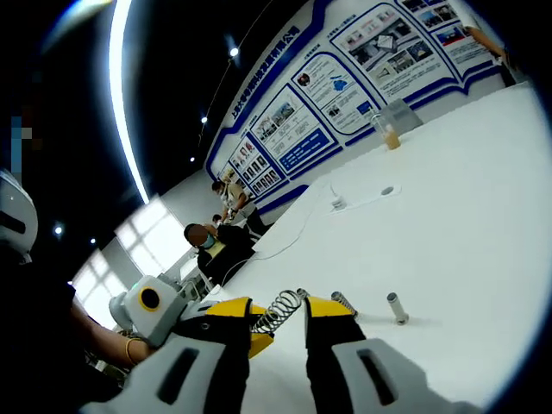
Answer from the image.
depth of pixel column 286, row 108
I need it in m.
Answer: 2.25
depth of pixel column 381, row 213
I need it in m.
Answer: 0.38
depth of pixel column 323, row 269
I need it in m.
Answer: 0.37
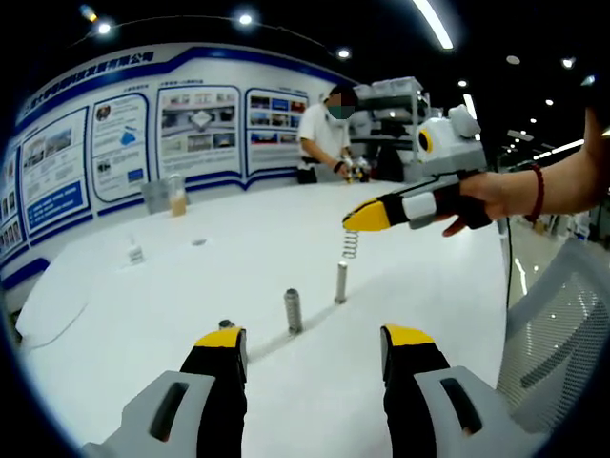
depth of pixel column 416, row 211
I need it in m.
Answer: 0.17
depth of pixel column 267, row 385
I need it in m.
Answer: 0.14
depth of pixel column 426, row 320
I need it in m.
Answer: 0.21
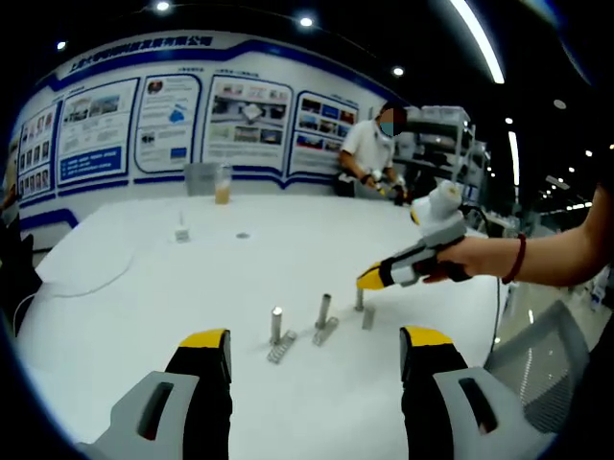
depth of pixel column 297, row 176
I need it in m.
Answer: 2.47
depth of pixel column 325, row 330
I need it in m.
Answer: 0.27
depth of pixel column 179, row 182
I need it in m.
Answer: 1.76
